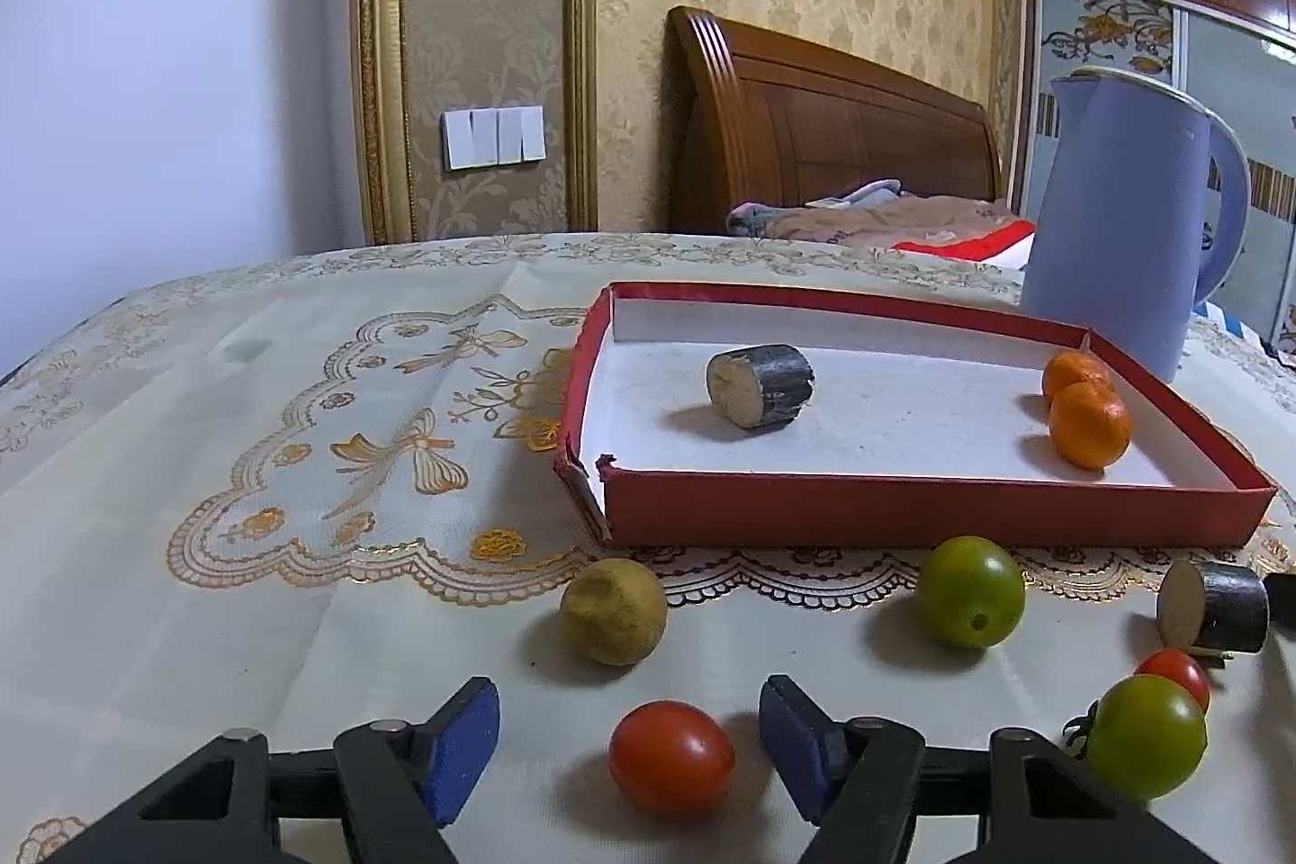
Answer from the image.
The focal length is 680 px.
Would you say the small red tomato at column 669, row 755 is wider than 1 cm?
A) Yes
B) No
A)
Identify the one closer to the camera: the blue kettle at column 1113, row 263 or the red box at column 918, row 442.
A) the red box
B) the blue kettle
A)
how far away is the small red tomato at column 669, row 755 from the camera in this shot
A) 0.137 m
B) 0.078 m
A)
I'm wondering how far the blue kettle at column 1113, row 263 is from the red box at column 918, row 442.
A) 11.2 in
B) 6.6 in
A)
